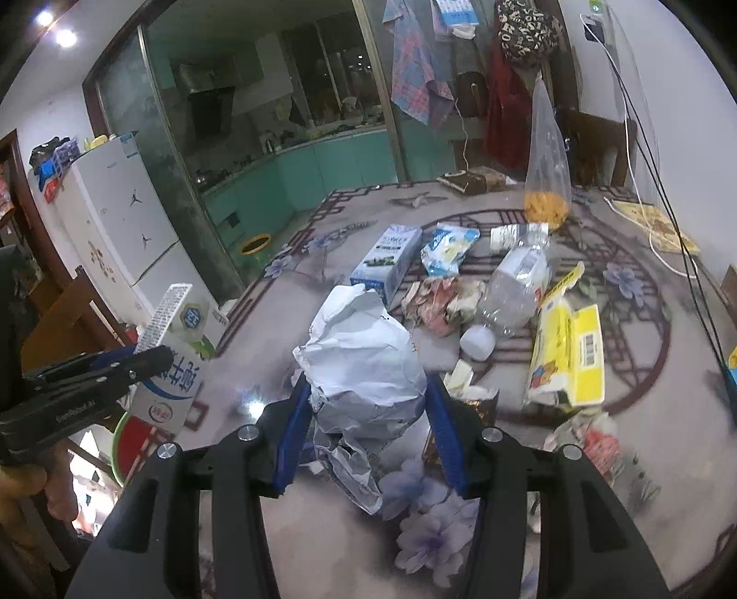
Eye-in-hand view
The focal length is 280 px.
Operator: Give the depth of point 299,443 relative to the camera.
A) 13.9 cm
B) 23.0 cm
C) 38.2 cm
D) 8.3 cm
Robot: D) 8.3 cm
Operator: Are the camera and point 522,369 separated by more than 40 cm?
A) No
B) Yes
Robot: A) No
Operator: What's the distance to point 289,493 from the camera position?
A) 11.6 cm
B) 33.9 cm
C) 6.8 cm
D) 19.8 cm
Robot: D) 19.8 cm
Operator: Is the gap between the camera and point 498,475 smaller than 10 cm?
A) No
B) Yes
Robot: B) Yes
Operator: Pick the farther one: point 240,312 or point 498,110.
A) point 240,312
B) point 498,110
Robot: B) point 498,110
